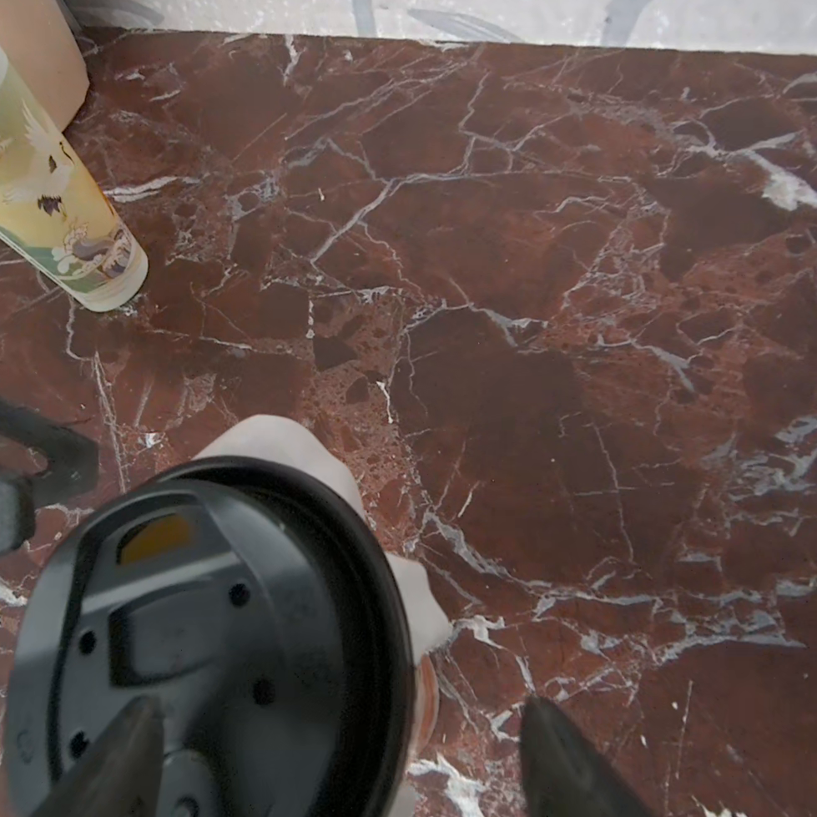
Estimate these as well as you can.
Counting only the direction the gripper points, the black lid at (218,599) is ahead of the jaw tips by 15 millimetres.
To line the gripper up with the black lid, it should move 23 millimetres left and 11 millimetres up.
